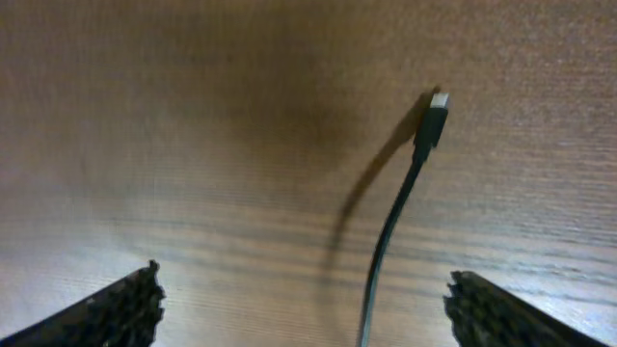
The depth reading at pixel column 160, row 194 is 17.9 cm.
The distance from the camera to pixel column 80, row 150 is 18.4 cm.
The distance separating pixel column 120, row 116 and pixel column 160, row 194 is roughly 4.9 cm.
